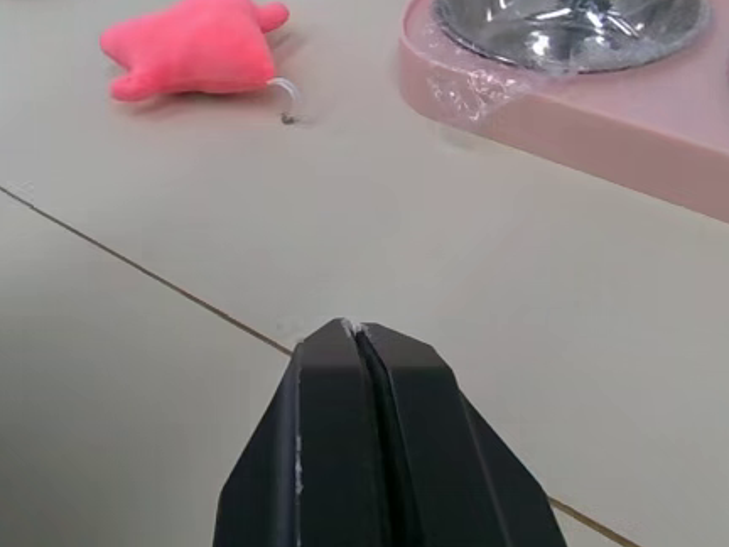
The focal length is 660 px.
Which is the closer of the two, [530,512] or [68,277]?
[530,512]

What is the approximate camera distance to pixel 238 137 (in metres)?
0.352

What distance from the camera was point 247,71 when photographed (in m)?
0.351

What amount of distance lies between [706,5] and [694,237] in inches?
5.40

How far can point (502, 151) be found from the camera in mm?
345

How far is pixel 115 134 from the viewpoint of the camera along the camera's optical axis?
357mm

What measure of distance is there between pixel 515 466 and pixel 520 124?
28.7 centimetres

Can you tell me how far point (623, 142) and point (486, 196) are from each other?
0.065 m

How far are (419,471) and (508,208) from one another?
0.265 metres

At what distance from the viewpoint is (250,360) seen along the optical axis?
9.97 inches

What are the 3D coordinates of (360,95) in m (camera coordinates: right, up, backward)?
(-0.003, 0.101, -0.379)

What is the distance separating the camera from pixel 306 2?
0.455 metres

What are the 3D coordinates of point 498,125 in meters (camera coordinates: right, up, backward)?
(0.067, 0.074, -0.341)

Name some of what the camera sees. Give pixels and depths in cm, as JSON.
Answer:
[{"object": "pink plush toy", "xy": [194, 39], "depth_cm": 35.0}]

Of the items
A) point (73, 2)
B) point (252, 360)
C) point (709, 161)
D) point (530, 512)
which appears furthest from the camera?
point (73, 2)

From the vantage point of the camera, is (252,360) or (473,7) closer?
(252,360)

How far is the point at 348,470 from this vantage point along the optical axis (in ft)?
0.205

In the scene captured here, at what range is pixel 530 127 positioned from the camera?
0.333 m
